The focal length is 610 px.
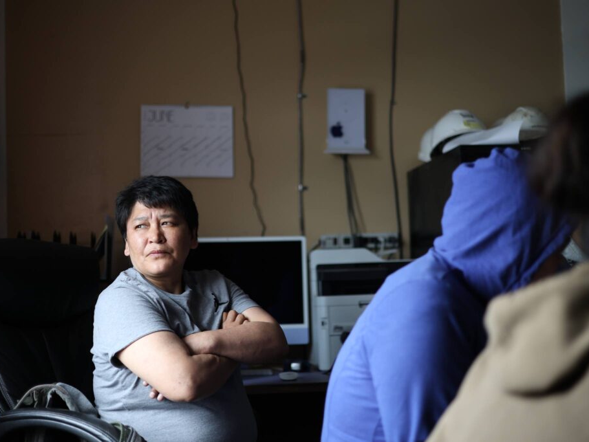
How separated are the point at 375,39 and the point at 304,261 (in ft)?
4.14

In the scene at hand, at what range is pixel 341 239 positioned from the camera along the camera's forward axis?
3024 millimetres

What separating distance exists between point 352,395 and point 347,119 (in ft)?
7.03

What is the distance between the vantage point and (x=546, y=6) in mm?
3262

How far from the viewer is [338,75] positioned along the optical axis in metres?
3.11

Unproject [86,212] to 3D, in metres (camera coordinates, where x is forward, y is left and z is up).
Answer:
(2.96, 1.01, 0.04)

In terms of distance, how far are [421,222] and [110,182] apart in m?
1.53

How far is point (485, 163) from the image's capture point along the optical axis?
1.07m

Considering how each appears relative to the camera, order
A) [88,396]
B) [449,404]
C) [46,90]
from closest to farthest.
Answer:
1. [449,404]
2. [88,396]
3. [46,90]

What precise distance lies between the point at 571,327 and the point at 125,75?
2805 millimetres

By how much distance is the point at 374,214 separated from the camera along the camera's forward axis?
3117 mm

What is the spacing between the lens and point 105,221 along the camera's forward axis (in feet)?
9.69

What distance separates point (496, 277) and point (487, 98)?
2366 mm

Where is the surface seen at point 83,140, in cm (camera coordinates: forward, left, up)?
(297, 103, 39)

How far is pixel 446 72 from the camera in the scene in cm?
319

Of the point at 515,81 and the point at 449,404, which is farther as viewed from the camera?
the point at 515,81

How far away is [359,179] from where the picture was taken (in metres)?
3.12

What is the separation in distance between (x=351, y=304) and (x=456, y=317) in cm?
163

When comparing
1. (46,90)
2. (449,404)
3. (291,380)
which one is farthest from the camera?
(46,90)

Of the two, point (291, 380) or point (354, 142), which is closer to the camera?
point (291, 380)

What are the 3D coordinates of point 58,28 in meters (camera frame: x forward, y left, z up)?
(2.99, 1.15, 0.94)

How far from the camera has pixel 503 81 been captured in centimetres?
322
